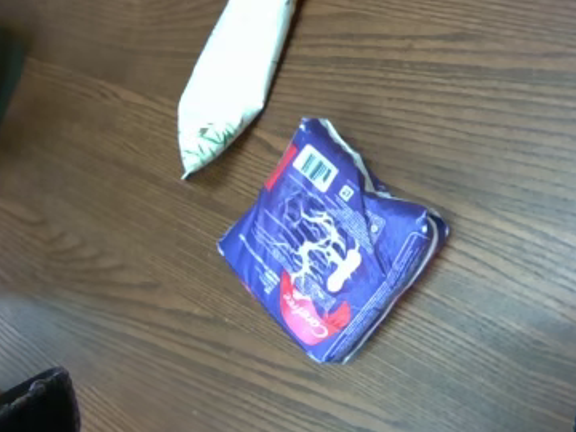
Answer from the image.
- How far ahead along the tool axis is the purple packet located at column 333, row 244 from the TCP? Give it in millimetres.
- 230 mm
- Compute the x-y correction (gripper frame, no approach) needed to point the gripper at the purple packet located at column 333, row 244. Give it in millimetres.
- 5 mm to the right; 92 mm down
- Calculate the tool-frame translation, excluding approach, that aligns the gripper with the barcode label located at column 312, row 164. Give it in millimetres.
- 9 mm to the left; 50 mm down
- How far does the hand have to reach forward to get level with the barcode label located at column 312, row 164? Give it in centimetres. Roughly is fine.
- 27 cm
